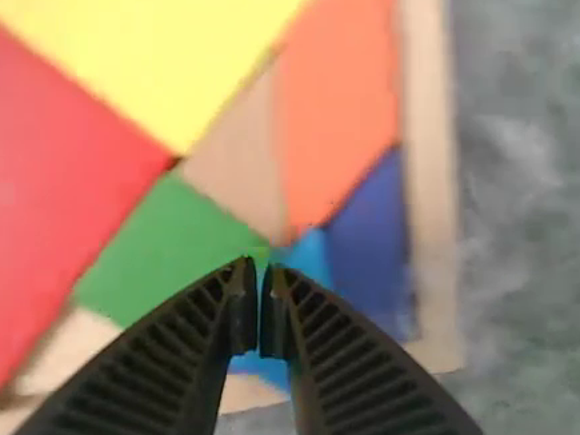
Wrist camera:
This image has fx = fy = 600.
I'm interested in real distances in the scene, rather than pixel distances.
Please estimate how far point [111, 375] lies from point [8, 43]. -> 7.9 centimetres.
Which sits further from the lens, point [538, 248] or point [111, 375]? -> Point [538, 248].
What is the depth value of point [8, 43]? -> 13.0 centimetres.
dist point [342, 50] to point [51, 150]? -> 7.0 centimetres.
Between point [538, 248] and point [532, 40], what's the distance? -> 5.3 centimetres.
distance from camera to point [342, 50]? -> 13.7 centimetres.
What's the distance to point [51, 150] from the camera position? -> 13.6 centimetres.
